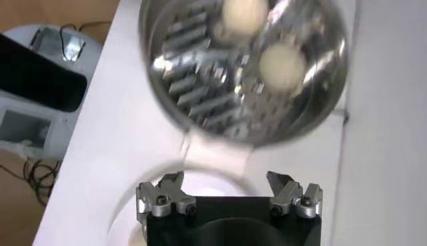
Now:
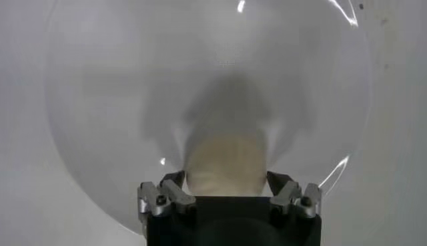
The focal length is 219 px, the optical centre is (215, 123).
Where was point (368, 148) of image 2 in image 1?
out of view
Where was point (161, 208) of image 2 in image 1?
on the gripper
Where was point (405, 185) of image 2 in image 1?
out of view
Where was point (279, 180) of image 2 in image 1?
on the gripper
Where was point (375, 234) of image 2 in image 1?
out of view
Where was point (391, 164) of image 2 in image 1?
out of view
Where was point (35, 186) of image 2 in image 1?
out of view
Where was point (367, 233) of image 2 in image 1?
out of view
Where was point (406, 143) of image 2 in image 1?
out of view
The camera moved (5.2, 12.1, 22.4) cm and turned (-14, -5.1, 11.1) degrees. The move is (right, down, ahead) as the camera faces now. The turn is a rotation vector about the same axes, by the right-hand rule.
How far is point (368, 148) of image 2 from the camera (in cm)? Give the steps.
In image 1: out of view, so can't triangulate
Depth by eye ≈ 23.5 cm
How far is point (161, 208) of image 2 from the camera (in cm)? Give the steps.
In image 1: it moves with the camera, so can't triangulate
Depth by eye ≈ 13.7 cm
